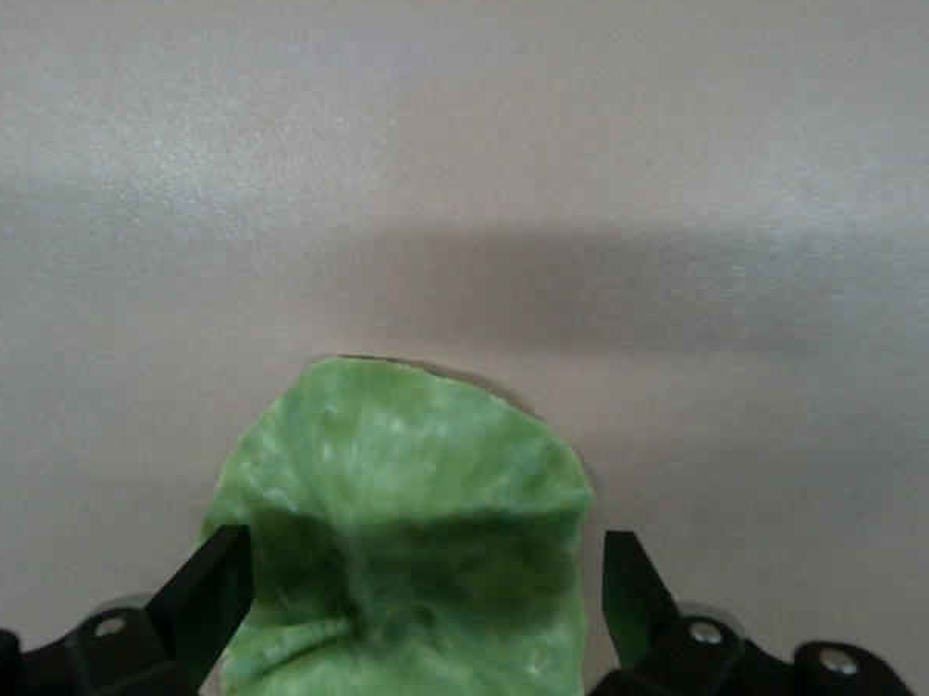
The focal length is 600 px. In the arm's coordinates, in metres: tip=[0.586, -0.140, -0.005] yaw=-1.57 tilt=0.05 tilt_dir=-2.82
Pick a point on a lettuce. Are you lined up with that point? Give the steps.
Lettuce: pixel (407, 535)
Going straight down, the gripper lands at: (427, 559)
Offset right in the image: about -0.004 m
Offset up in the image: about 0.016 m
Image right, in the arm's axes = (cos(yaw), sin(yaw)) = (cos(-1.57), sin(-1.57)) = (0.001, -1.000)
Image up, in the arm's axes = (-sin(yaw), cos(yaw)) = (1.000, 0.001)
Move = offset right * image right + offset up * image up = -0.004 * (0.001, -1.000) + 0.016 * (1.000, 0.001) = (0.016, 0.004) m
New position = tip + move = (0.586, -0.140) + (0.016, 0.004) = (0.602, -0.136) m
Length of the move = sqrt(0.016^2 + 0.004^2) = 0.016 m
Lined up (within 0.02 m)? 0.016 < 0.02, so yes
